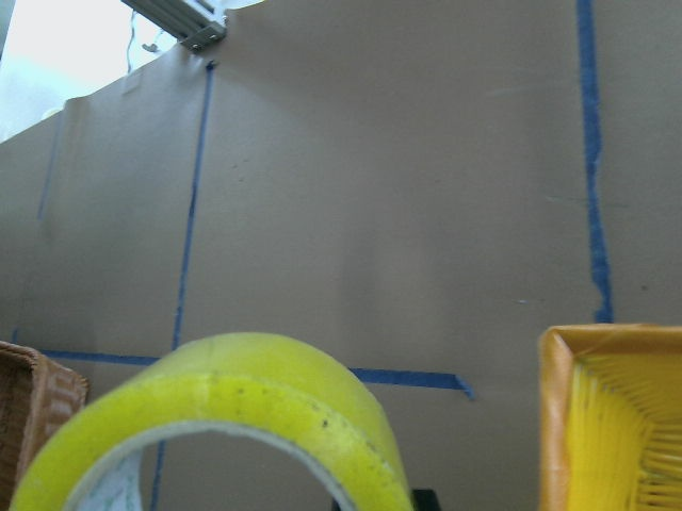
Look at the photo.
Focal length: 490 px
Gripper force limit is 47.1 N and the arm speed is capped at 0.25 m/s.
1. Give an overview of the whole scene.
A flat grey-brown surface is marked with strips of blue tape. A curved yellow object fills part of the foreground, with a yellow-orange basket at the lower right and part of a brown woven basket at the lower left. A bright area and a piece of metal framing show at the upper left.
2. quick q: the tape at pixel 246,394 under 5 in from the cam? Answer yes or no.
yes
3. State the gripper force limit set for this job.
47.1 N
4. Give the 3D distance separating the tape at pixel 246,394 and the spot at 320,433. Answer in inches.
around 0.7 in
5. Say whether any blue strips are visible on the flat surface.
Yes, there are blue strips on the surface.
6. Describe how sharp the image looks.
Somewhat soft and blurry
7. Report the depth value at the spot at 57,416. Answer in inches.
around 21.2 in
